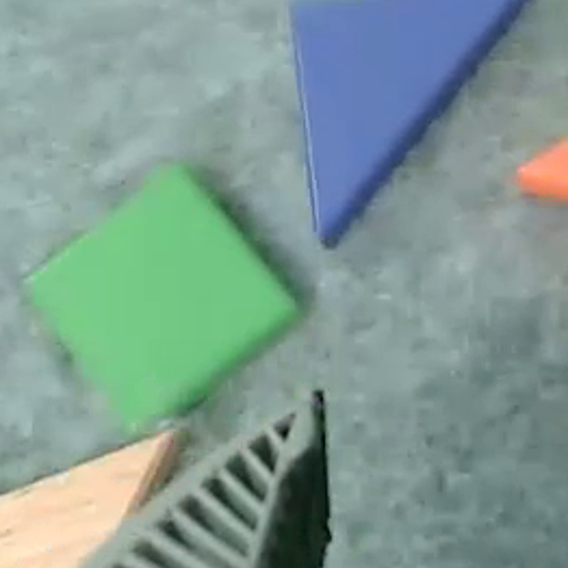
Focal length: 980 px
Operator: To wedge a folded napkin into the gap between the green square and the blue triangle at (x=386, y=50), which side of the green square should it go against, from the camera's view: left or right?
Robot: right
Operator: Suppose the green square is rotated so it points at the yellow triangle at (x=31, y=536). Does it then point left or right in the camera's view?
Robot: left
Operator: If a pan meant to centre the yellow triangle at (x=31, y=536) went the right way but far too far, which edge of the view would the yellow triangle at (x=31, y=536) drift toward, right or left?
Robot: right
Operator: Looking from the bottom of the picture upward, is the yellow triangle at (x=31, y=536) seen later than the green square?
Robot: no
